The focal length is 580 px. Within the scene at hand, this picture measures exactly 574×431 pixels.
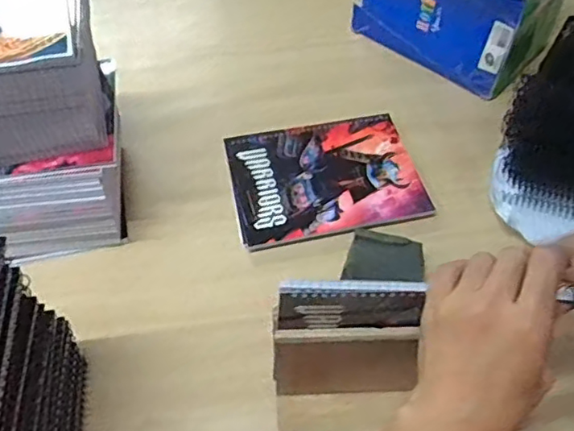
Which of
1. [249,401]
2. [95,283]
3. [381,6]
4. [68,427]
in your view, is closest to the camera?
[68,427]

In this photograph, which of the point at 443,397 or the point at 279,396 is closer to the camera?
the point at 443,397

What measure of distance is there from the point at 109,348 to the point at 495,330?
0.342m

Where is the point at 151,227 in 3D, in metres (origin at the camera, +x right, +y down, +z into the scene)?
(-0.143, 0.012, 0.612)

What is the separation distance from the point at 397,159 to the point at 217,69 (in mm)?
271

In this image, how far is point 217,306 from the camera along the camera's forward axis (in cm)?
55.6

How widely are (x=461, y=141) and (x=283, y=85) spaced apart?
0.232m

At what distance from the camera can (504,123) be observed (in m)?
0.704

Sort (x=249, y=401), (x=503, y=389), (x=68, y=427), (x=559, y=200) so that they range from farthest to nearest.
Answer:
(x=559, y=200) → (x=249, y=401) → (x=68, y=427) → (x=503, y=389)

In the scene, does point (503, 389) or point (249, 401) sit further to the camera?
point (249, 401)

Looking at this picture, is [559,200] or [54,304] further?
[559,200]

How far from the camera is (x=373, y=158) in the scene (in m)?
0.658

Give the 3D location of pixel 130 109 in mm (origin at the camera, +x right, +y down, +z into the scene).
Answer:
(-191, -129, 696)

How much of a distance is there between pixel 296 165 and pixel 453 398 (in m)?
0.362

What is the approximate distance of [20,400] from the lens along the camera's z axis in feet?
1.223

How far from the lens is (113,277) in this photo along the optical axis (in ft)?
1.876

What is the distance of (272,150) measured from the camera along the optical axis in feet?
2.177

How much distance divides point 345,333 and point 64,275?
0.297 metres

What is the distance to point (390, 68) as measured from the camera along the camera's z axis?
75.8 centimetres

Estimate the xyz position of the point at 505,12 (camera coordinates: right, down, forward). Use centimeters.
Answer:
(24.3, -22.6, 64.1)

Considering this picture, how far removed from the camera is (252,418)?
1.603 feet

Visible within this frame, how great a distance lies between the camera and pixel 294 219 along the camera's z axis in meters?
0.604

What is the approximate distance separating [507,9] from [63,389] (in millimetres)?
581
